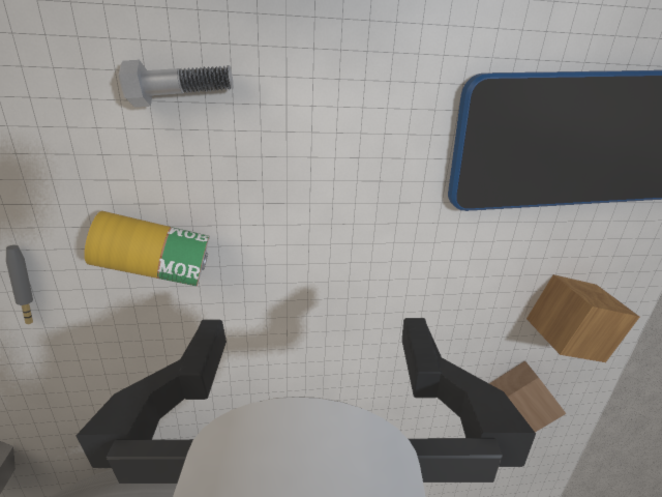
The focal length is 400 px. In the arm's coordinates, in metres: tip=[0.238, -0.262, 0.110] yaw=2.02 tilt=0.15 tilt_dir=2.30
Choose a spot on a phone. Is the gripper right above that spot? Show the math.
Phone: at (558, 139)
Where the gripper would land: (301, 252)
Gap right in the image ≈ 0.133 m
Gap up in the image ≈ 0.057 m
Image right, in the arm's axes = (cos(yaw), sin(yaw)) = (cos(2.02), sin(2.02)) = (-0.434, 0.901)
Image up, in the arm's axes = (-sin(yaw), cos(yaw)) = (-0.901, -0.434)
Move = gap right × image right + gap up × image up = 0.133 × (-0.434, 0.901) + 0.057 × (-0.901, -0.434) = (-0.109, 0.095) m
New position = tip + move = (0.238, -0.262) + (-0.109, 0.095) = (0.129, -0.167) m
Length of the move = √((-0.109)² + 0.095²) = 0.145 m
Lined up (within 0.02 m)? 0.145 ≥ 0.02, so no
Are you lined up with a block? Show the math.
Block: at (580, 319)
Where the gripper would land: (301, 252)
Gap right in the image ≈ 0.154 m
Gap up in the image ≈ -0.039 m
Image right, in the arm's axes = (cos(yaw), sin(yaw)) = (cos(2.02), sin(2.02)) = (-0.434, 0.901)
Image up, in the arm's axes = (-sin(yaw), cos(yaw)) = (-0.901, -0.434)
Move = gap right × image right + gap up × image up = 0.154 × (-0.434, 0.901) + (-0.039) × (-0.901, -0.434) = (-0.032, 0.156) m
New position = tip + move = (0.238, -0.262) + (-0.032, 0.156) = (0.206, -0.106) m
Length of the move = √((-0.032)² + 0.156²) = 0.159 m
Lined up (within 0.02 m)? 0.159 ≥ 0.02, so no
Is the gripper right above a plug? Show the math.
Plug: at (20, 281)
Where the gripper would land: (301, 252)
Gap right in the image ≈ -0.140 m
Gap up in the image ≈ 0.001 m
Image right, in the arm's axes = (cos(yaw), sin(yaw)) = (cos(2.02), sin(2.02)) = (-0.434, 0.901)
Image up, in the arm's axes = (-sin(yaw), cos(yaw)) = (-0.901, -0.434)
Move = gap right × image right + gap up × image up = -0.140 × (-0.434, 0.901) + 0.001 × (-0.901, -0.434) = (0.060, -0.127) m
New position = tip + move = (0.238, -0.262) + (0.060, -0.127) = (0.298, -0.389) m
Length of the move = √(0.060² + (-0.127)²) = 0.140 m
Lined up (within 0.02 m)? 0.140 ≥ 0.02, so no
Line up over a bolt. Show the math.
Bolt: at (169, 81)
Where the gripper would land: (301, 252)
Gap right in the image ≈ -0.050 m
Gap up in the image ≈ 0.091 m
Image right, in the arm's axes = (cos(yaw), sin(yaw)) = (cos(2.02), sin(2.02)) = (-0.434, 0.901)
Image up, in the arm's axes = (-sin(yaw), cos(yaw)) = (-0.901, -0.434)
Move = gap right × image right + gap up × image up = -0.050 × (-0.434, 0.901) + 0.091 × (-0.901, -0.434) = (-0.060, -0.085) m
New position = tip + move = (0.238, -0.262) + (-0.060, -0.085) = (0.178, -0.347) m
Length of the move = √((-0.060)² + (-0.085)²) = 0.104 m
Lined up before the move (within 0.02 m)? 0.104 ≥ 0.02, so no
